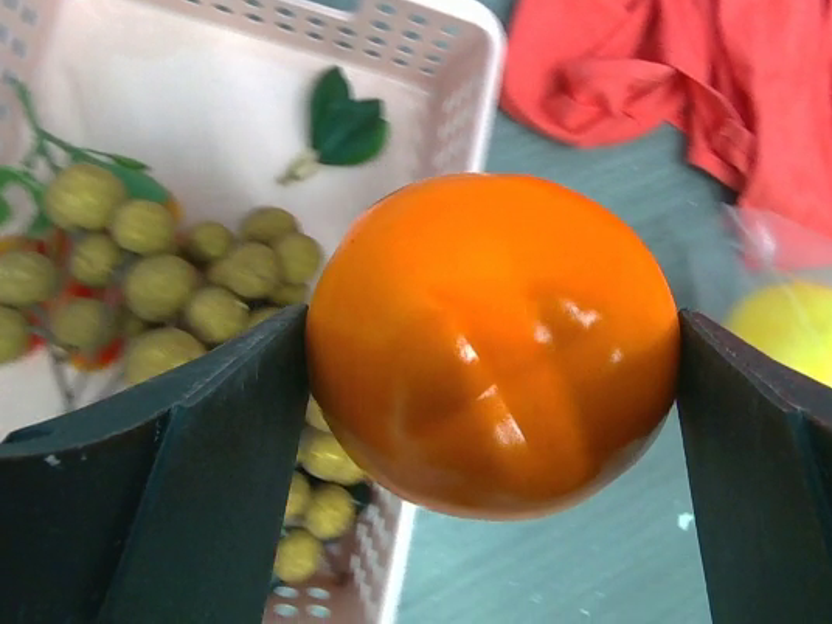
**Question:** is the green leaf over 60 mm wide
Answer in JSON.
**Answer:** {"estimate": false}

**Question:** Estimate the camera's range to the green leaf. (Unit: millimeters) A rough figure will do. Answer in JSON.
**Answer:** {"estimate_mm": 319}

